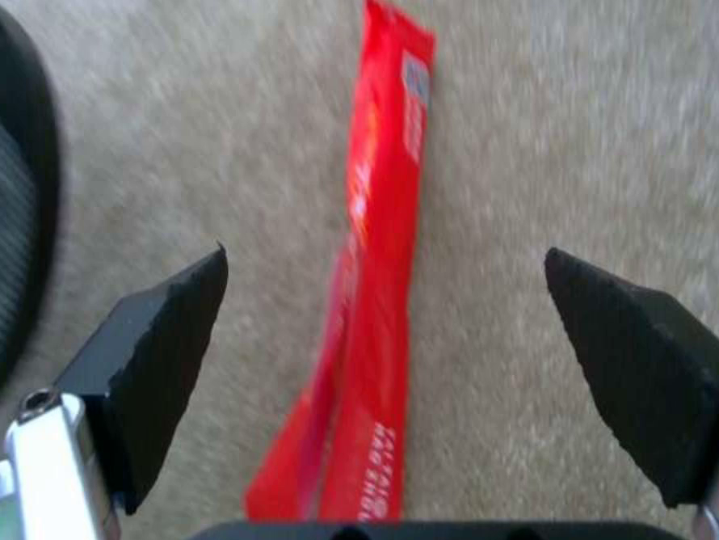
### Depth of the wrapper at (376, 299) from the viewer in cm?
That's 16.6 cm.

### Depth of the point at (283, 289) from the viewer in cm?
That's 20.2 cm.

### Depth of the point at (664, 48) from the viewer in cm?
That's 19.9 cm.

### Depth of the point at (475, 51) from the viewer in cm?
That's 22.0 cm.

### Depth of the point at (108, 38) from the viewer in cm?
That's 28.5 cm.

